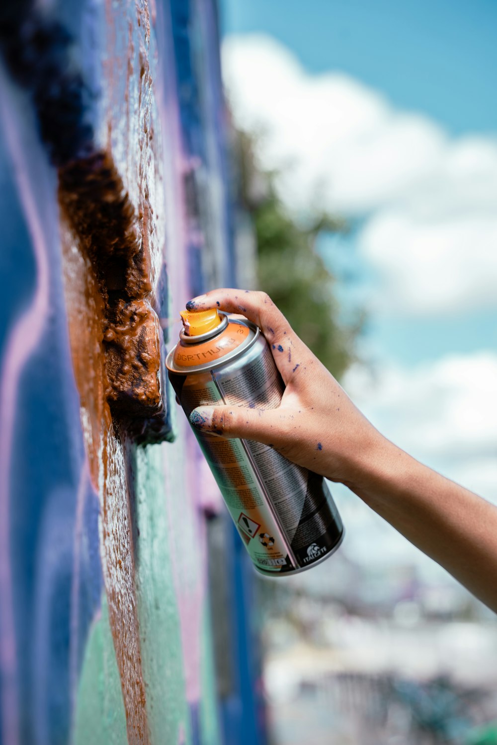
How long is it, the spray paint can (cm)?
18.5

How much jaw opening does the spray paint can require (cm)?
6.3

